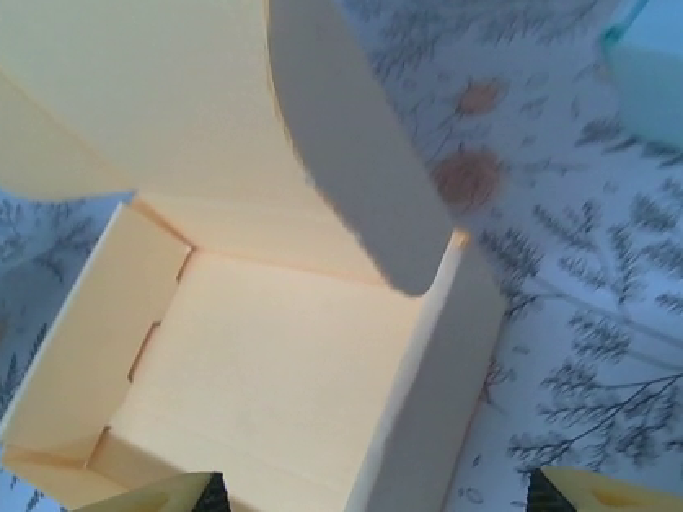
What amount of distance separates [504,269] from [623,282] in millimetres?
37

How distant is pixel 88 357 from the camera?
0.25m

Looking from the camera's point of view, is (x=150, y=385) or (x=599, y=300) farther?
(x=150, y=385)

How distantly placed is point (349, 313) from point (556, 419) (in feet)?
0.27

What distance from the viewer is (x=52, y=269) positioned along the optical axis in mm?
333

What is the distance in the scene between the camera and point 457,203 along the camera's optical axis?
0.23 meters

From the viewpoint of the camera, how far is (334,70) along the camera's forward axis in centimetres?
11.8

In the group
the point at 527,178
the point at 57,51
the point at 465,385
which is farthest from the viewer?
the point at 527,178

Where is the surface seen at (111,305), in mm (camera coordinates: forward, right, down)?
(253, -90, 20)

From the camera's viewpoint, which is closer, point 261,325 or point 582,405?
point 582,405

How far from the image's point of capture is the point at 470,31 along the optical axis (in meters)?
0.26

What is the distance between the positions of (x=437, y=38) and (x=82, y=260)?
203 mm

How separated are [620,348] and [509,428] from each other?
3.9cm

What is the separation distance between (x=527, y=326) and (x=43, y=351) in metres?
0.17

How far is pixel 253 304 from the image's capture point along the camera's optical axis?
0.25 m

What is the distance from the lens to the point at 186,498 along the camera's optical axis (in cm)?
8.1

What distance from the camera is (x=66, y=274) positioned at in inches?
12.79

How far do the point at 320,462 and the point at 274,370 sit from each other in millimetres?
40

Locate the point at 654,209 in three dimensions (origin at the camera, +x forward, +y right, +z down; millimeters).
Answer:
(190, 96, -14)

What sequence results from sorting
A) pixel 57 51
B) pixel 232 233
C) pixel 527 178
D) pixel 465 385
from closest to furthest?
pixel 57 51
pixel 465 385
pixel 527 178
pixel 232 233

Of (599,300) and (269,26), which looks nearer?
(269,26)

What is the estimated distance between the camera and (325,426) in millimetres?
212

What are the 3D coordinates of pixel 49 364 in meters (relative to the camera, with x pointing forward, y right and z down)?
(0.237, -0.107, 0.040)
